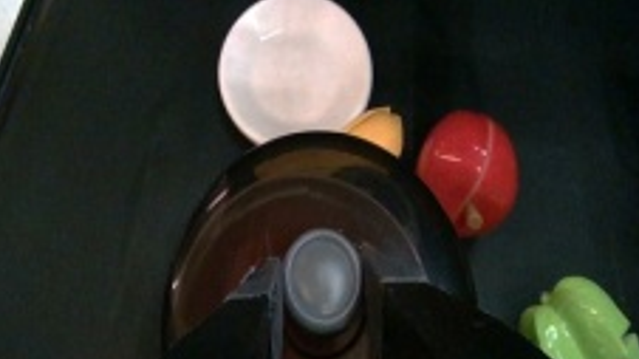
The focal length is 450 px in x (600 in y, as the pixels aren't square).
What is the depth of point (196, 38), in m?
0.31
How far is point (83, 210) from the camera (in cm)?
26.5
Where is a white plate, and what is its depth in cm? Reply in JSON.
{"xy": [292, 60], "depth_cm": 30.5}
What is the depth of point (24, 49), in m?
0.31
